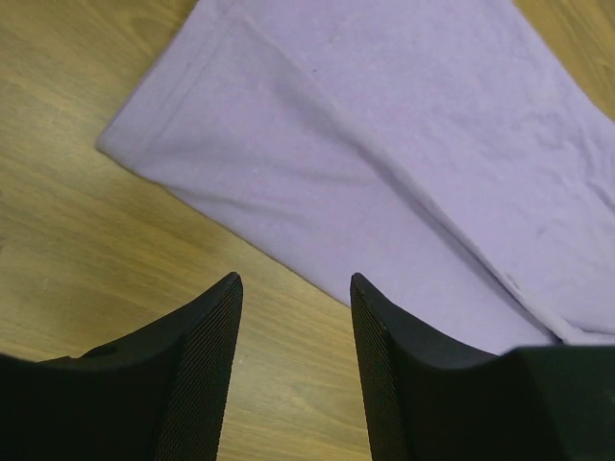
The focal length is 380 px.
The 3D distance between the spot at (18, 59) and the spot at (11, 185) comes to 59 millimetres.
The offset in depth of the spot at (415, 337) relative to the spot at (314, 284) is -167 millimetres.
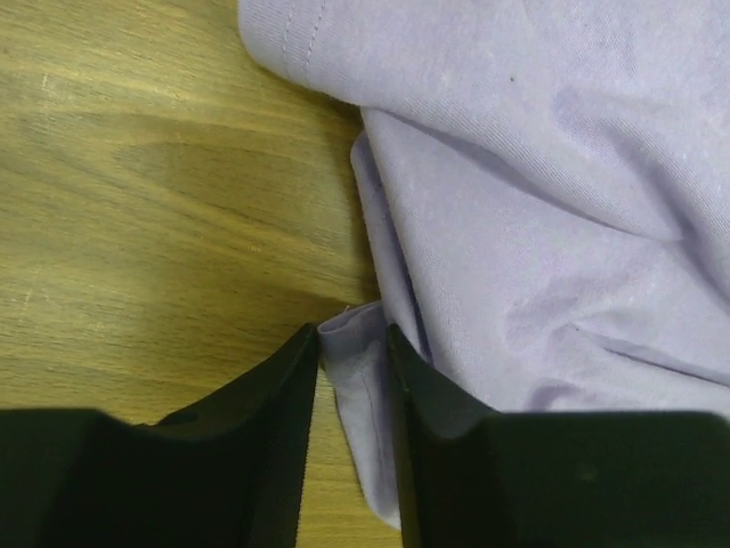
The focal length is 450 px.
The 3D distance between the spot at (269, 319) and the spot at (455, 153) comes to 80 millimetres.
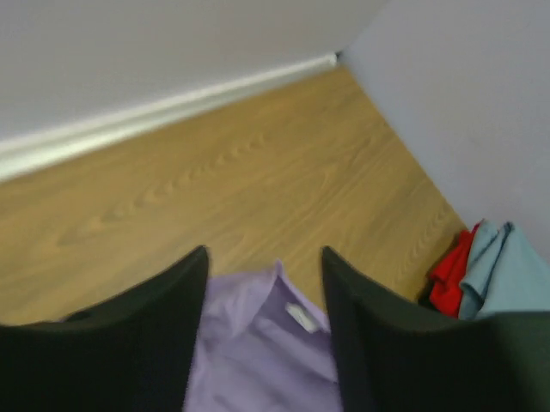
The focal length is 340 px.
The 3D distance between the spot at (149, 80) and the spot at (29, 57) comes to 109 millimetres.
